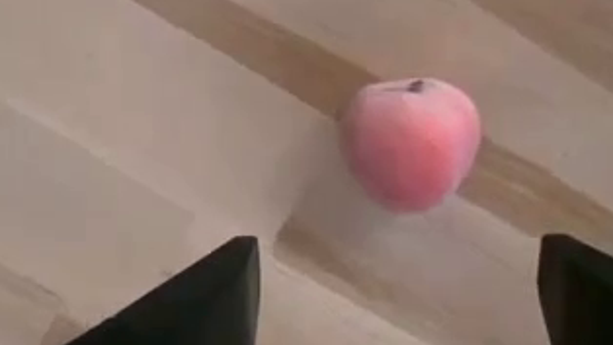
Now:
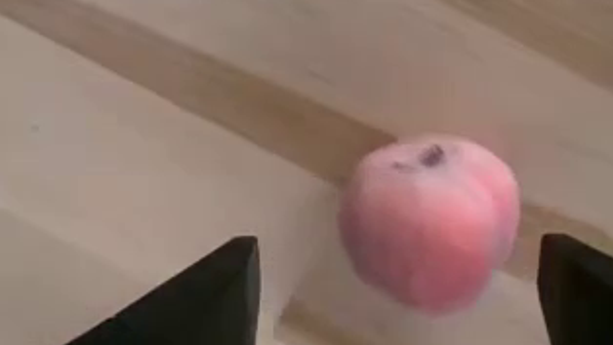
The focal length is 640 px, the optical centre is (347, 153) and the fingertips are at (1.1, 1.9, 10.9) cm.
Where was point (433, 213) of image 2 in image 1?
[417, 127]
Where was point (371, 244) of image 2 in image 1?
[366, 149]
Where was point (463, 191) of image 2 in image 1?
[441, 112]
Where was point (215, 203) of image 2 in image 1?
[233, 131]
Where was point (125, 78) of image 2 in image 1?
[170, 22]
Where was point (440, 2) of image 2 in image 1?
out of view
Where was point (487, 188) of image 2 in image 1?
[458, 111]
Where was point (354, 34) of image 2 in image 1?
out of view
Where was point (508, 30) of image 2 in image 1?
out of view
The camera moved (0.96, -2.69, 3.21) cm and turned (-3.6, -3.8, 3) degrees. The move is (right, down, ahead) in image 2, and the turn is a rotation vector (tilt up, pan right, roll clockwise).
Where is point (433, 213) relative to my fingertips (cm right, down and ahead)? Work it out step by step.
Match in image 1: (417, 127)
Lens distortion: small
Without the rotation = (417, 127) rotated by (3.6, 3.8, -3) degrees = (458, 81)
Shift in y = 81 - 213 = -132 px
Pixels from centre = 81 - 153 = -72 px
Depth = (focal length * move down - pixels from centre * move ahead) / shift = (640 * (-2.69) - (-72) * 3.21) / (-132) = (-1721.6 - (-231.12)) / (-132) = -1490.48 / (-132) = 11.3 cm
Right of the camera = (x - centre x) * depth / focal length = (433 - 347) * 11.3 / 640 = 1.5 cm
Down from the camera = (y - centre y) * depth / focal length = (213 - 153) * 11.3 / 640 = 1.1 cm
From the fingertips = (right, down, depth) - fingertips = (1.5, 1.1, 11.3) - (1.1, 1.9, 10.9) = (0.4, -0.8, 0.4) cm
Would closing now pinch that exact spot? maybe
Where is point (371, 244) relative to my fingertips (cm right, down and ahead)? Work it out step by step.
Match in image 1: (366, 149)
Lens distortion: small
Without the rotation = (366, 149) rotated by (3.6, 3.8, -3) degrees = (407, 107)
Shift in y = 107 - 244 = -137 px
Pixels from centre = 107 - 153 = -46 px
Depth = (focal length * move down - pixels from centre * move ahead) / shift = (640 * (-2.69) - (-46) * 3.21) / (-137) = (-1721.6 - (-147.66)) / (-137) = -1573.94 / (-137) = 11.5 cm
Right of the camera = (x - centre x) * depth / focal length = (371 - 347) * 11.5 / 640 = 0.4 cm
Down from the camera = (y - centre y) * depth / focal length = (244 - 153) * 11.5 / 640 = 1.6 cm
From the fingertips = (right, down, depth) - fingertips = (0.4, 1.6, 11.5) - (1.1, 1.9, 10.9) = (-0.7, -0.3, 0.6) cm
Would closing now pinch that exact spot? maybe
